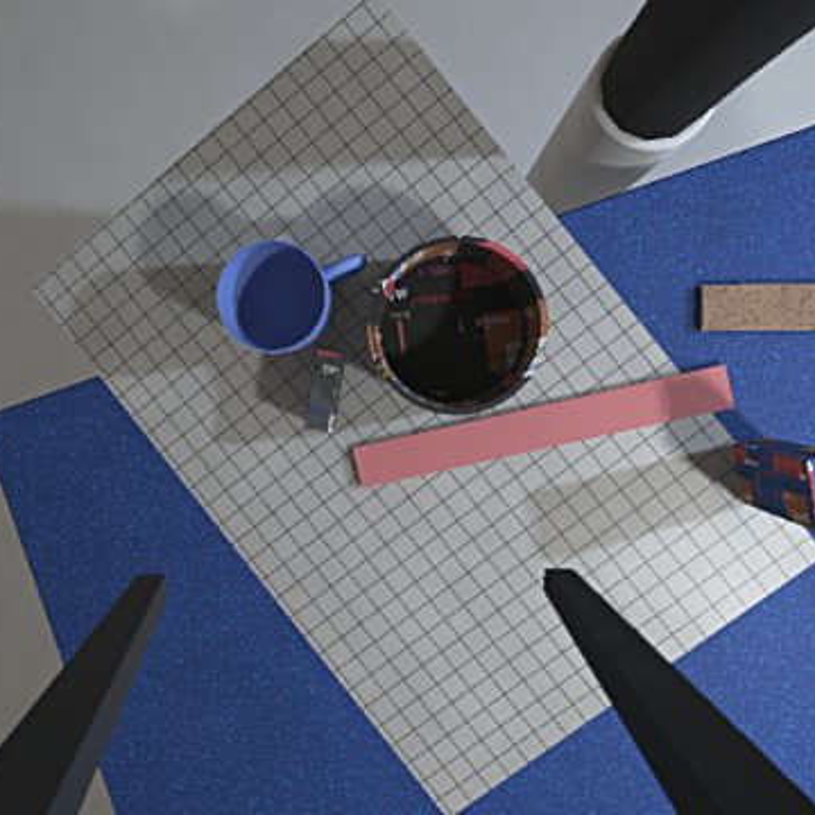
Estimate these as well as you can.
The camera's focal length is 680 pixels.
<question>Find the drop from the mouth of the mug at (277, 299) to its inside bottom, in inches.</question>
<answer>2.4 inches.</answer>
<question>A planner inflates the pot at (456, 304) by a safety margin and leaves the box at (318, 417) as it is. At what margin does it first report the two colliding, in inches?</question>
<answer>0.9 inches.</answer>
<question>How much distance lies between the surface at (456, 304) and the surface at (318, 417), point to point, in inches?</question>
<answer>5.5 inches.</answer>
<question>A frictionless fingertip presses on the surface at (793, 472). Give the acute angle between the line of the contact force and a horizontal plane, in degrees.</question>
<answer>0 degrees.</answer>
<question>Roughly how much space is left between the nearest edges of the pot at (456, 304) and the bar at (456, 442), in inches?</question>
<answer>0.5 inches.</answer>
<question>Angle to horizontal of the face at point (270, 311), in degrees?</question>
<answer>0 degrees.</answer>
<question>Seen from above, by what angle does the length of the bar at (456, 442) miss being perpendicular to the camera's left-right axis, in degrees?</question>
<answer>80 degrees.</answer>
